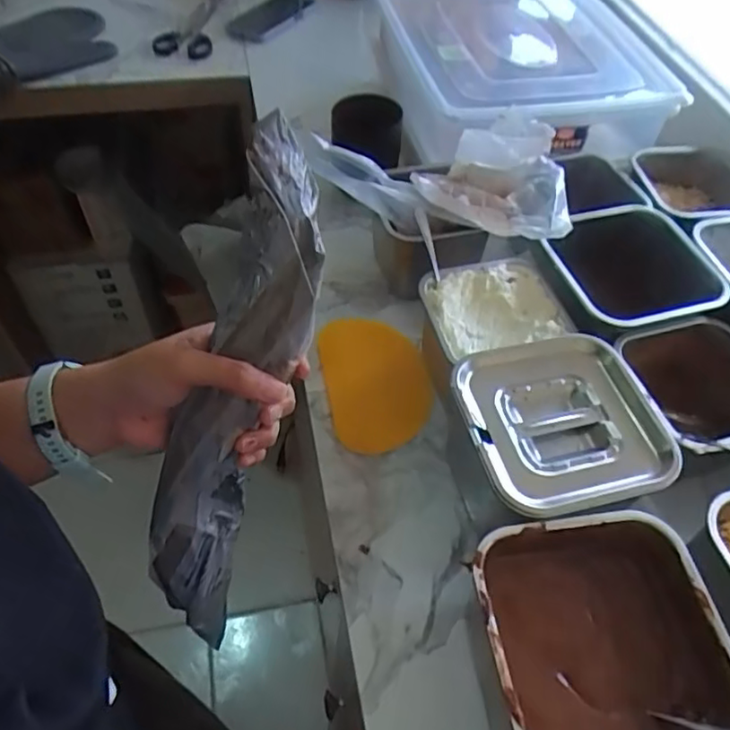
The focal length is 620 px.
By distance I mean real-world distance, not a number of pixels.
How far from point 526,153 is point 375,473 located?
307mm

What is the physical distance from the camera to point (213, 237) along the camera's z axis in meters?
0.968

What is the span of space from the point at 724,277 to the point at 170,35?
851 millimetres

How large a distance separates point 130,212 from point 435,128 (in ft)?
2.299

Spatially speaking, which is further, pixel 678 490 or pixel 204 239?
pixel 204 239

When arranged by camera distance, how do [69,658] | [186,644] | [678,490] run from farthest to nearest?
[186,644] → [678,490] → [69,658]

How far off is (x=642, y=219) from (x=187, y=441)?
480mm

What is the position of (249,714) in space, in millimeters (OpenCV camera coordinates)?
(-246, 747, 1322)

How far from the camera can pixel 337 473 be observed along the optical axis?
0.530m

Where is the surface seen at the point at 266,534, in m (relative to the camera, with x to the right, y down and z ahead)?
(-0.211, 0.365, 1.328)

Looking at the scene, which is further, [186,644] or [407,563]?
[186,644]

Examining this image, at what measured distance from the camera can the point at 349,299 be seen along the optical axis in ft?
2.149

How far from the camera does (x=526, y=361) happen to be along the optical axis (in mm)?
481

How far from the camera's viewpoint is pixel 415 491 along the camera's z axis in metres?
0.531

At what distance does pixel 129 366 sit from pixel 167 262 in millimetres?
906

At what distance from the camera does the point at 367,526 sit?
503 mm

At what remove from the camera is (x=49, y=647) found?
22.5 centimetres

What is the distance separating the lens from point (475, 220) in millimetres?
518

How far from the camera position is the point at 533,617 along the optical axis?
39.5 cm

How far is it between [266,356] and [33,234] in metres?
1.019

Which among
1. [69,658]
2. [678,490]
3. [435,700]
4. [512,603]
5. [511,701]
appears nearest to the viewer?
[69,658]

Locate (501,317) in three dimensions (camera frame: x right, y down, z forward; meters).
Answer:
(0.119, -0.042, 0.540)
